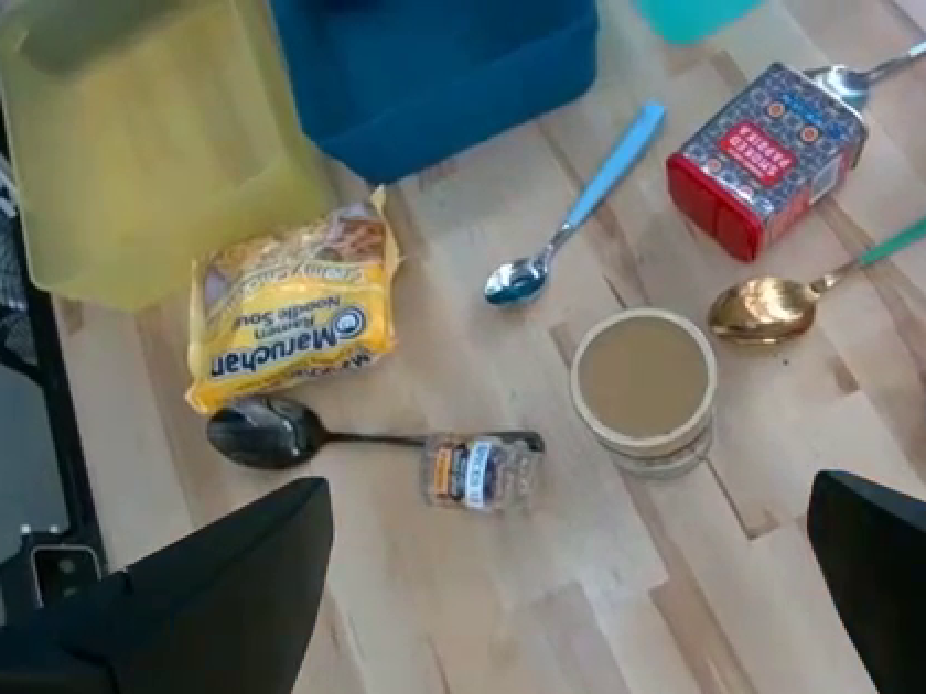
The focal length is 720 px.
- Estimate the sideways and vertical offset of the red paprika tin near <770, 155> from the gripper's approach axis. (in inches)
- right 4.6 in, then up 1.6 in
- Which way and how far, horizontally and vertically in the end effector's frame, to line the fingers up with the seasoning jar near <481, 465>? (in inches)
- left 1.2 in, then down 4.3 in
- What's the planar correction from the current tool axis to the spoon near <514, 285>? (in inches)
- left 0.6 in, then down 1.3 in
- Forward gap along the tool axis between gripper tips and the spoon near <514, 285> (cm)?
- about 31.5 cm
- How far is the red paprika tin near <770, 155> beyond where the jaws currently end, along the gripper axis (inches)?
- about 11.4 in
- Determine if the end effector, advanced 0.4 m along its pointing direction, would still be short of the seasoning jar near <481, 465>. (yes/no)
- no
